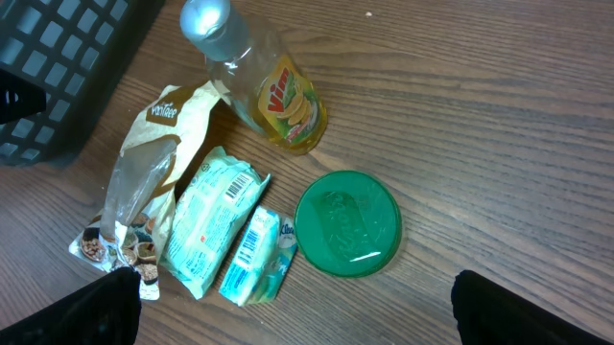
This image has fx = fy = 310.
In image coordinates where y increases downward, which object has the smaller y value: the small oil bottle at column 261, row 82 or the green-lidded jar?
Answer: The small oil bottle
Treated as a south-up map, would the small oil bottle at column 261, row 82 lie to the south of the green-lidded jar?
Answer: Yes
